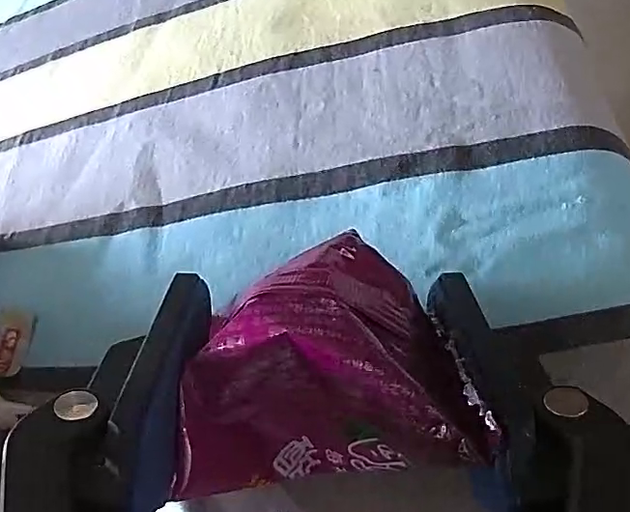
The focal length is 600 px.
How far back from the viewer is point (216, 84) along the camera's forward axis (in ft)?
0.644

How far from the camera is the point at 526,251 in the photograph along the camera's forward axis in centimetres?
13.3

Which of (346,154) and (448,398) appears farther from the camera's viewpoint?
(346,154)

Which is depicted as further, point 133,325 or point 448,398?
point 133,325

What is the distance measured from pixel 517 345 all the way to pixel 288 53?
122 millimetres

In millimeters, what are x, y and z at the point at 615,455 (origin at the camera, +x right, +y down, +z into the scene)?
(39, 28, 70)

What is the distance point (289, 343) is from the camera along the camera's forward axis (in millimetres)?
94

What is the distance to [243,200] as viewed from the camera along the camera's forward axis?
0.551 ft

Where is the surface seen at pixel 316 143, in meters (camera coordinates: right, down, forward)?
(0.000, -0.032, 0.169)

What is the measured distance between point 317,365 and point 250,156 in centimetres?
9.6

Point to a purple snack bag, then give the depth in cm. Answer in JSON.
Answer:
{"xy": [328, 364], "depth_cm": 9.3}

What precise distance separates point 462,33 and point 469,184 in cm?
5.6

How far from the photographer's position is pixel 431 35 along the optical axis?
0.570 feet

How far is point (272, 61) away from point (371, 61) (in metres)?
0.036

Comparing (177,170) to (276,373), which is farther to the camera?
(177,170)

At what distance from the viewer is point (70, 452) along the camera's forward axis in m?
0.072

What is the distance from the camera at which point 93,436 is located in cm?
7.6

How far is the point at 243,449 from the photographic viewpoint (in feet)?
0.302
